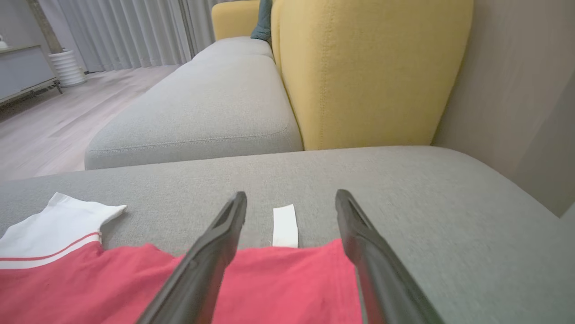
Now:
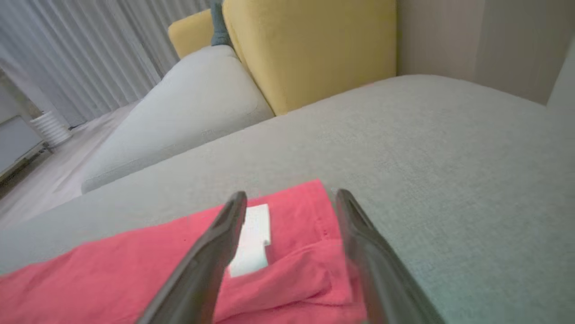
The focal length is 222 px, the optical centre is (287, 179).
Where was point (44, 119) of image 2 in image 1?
[63, 57]
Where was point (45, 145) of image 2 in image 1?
[56, 82]
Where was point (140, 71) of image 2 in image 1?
[172, 39]
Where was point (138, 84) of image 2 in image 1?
[166, 50]
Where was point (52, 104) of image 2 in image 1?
[75, 44]
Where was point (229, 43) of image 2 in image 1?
[268, 41]
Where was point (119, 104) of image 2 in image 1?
[142, 64]
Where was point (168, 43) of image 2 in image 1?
[207, 20]
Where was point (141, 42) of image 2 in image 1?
[182, 10]
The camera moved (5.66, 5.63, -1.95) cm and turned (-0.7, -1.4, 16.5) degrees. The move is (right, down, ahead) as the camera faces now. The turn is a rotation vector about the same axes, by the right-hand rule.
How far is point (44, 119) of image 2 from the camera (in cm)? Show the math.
In image 1: (63, 57)
Lens distortion: too large to triangulate
Depth by eye: about 242.8 cm
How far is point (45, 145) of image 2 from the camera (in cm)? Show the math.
In image 1: (56, 82)
Lens distortion: too large to triangulate
Depth by eye: about 244.7 cm
